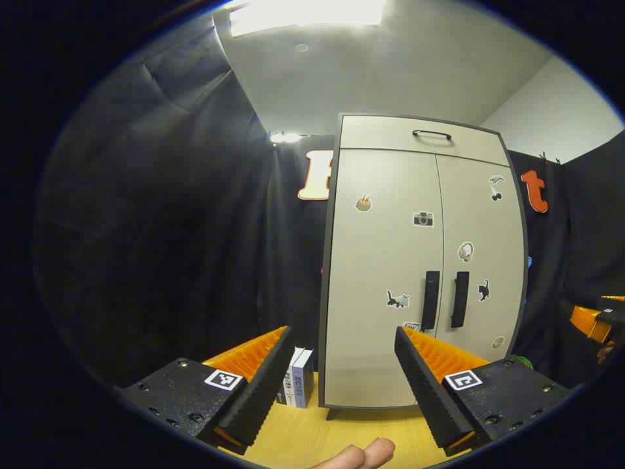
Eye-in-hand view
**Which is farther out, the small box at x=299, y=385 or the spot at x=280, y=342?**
The more distant is the small box at x=299, y=385.

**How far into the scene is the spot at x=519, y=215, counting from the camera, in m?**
Maybe 0.345 m.

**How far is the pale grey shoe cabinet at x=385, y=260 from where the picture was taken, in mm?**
Somewhere near 418 mm.

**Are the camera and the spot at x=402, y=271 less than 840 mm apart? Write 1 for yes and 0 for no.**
1

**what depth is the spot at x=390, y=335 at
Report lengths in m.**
The depth is 0.384 m.

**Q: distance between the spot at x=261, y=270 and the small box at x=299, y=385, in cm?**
roughly 64.6 cm

